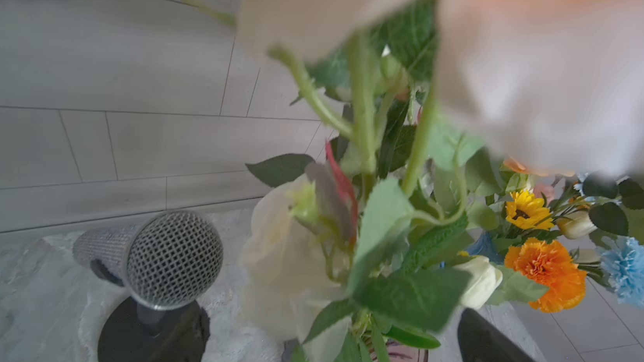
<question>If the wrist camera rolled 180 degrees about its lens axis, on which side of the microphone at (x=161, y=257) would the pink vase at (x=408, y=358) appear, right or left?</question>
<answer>left</answer>
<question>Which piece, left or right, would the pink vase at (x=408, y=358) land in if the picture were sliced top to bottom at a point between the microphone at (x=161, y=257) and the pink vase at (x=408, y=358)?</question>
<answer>right</answer>
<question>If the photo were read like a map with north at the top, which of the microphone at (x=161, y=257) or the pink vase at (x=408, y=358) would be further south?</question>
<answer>the pink vase</answer>
